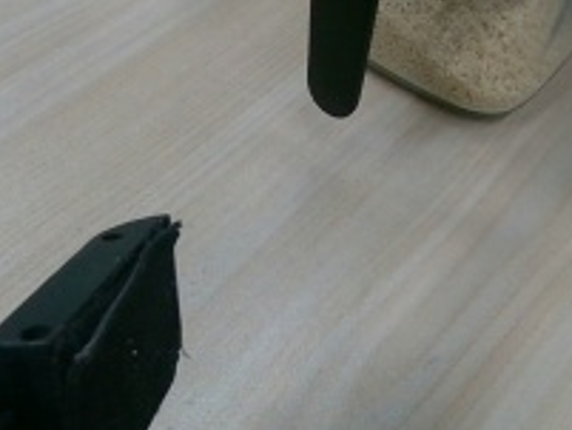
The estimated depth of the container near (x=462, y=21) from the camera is 0.16 meters.
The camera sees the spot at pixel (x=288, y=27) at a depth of 0.21 meters.
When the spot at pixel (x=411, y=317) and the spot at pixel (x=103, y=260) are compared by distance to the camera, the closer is the spot at pixel (x=103, y=260).
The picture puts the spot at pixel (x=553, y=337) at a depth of 0.14 meters.
